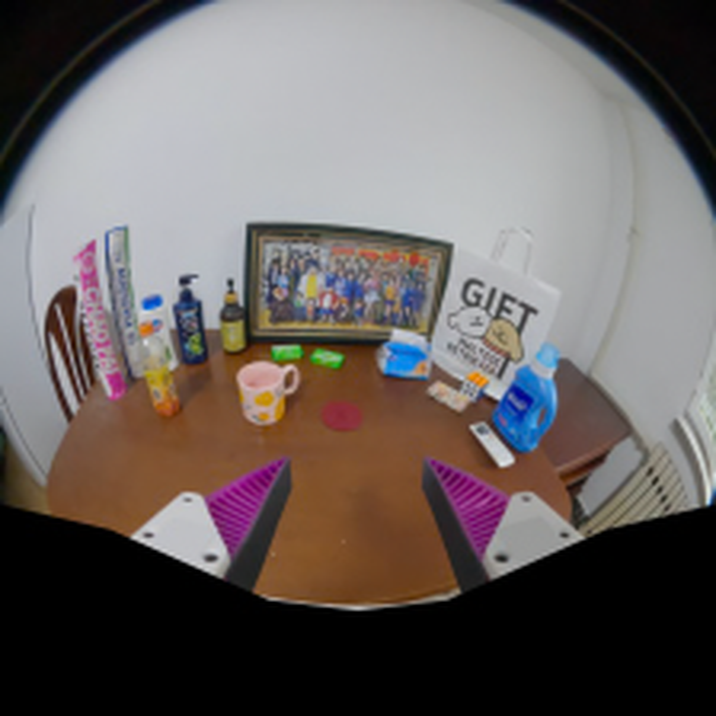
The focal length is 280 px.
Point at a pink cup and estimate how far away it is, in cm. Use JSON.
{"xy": [263, 375], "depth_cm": 56.8}
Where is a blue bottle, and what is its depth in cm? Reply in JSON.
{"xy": [529, 407], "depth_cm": 53.0}
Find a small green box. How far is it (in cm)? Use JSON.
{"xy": [318, 356], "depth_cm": 75.3}
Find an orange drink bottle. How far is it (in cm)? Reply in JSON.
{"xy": [155, 362], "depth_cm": 42.7}
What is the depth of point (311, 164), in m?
0.655
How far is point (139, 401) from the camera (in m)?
0.507
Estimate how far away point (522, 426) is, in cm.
54.3
